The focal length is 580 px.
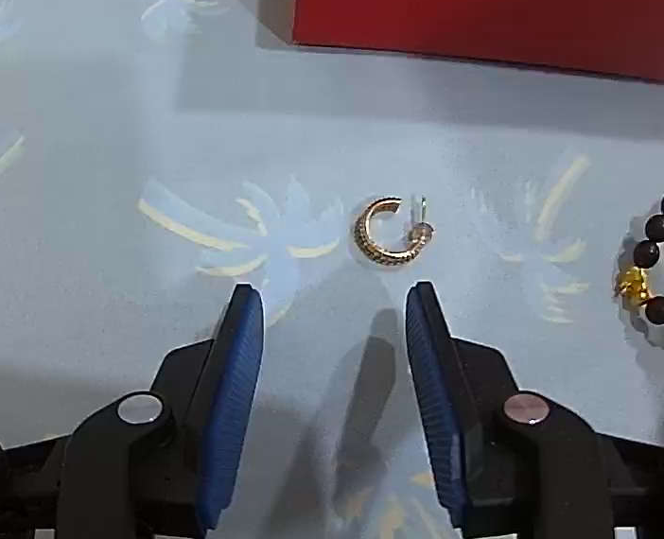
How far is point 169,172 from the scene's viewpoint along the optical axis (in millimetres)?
147

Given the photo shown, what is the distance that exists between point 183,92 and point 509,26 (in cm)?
9.8

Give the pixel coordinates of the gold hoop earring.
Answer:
(389, 230)

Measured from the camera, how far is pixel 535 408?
0.082 metres

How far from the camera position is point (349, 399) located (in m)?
0.133

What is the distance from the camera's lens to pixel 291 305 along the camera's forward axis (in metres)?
0.140

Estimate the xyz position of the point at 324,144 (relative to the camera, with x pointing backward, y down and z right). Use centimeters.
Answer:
(-15.6, -3.4, -0.2)

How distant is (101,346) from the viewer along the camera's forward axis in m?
0.130

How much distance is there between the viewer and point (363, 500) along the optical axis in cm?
12.6

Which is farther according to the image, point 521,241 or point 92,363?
point 521,241

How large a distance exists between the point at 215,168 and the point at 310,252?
3.4 centimetres

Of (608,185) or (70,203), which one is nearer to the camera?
(70,203)

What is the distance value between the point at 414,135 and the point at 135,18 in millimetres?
95

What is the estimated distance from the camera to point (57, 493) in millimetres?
73

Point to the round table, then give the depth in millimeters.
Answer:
(1, 196), 138 millimeters

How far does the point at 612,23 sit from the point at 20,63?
183 mm

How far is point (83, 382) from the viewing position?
0.414ft

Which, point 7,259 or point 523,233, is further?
point 523,233

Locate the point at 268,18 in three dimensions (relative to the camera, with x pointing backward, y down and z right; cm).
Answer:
(-17.0, -7.8, -2.0)
